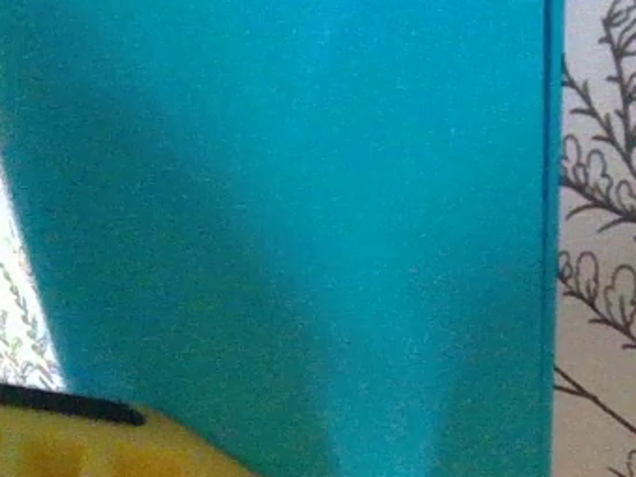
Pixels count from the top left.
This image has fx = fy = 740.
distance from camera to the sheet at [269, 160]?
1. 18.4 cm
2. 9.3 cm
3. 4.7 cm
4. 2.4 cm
2
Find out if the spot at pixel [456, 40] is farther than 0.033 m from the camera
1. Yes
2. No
1
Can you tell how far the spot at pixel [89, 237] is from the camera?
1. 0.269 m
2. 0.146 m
2
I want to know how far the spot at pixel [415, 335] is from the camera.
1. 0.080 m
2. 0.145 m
1
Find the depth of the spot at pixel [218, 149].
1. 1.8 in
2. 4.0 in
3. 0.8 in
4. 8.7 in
2
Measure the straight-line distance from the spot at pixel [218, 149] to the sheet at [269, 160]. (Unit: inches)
0.4 in
